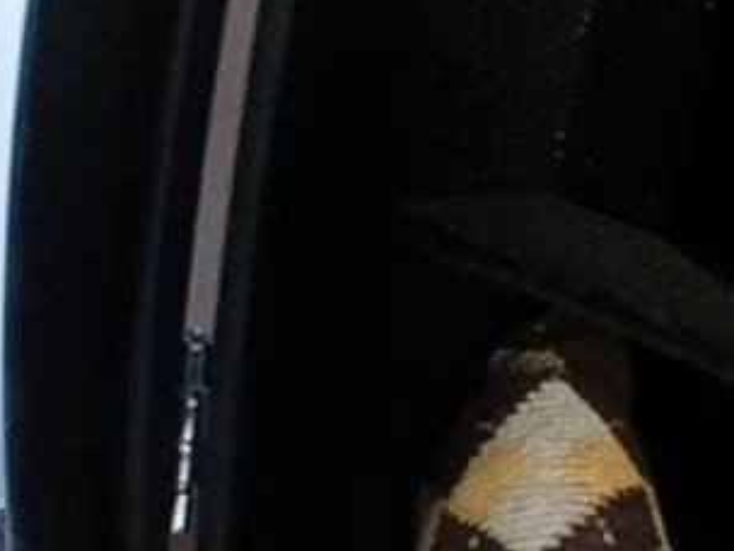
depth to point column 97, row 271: 10.0 centimeters.
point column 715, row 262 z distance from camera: 12.7 centimeters.
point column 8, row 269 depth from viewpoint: 9.7 centimeters.
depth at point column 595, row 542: 9.2 centimeters.
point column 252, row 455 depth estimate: 11.0 centimeters.
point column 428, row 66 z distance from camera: 11.2 centimeters.
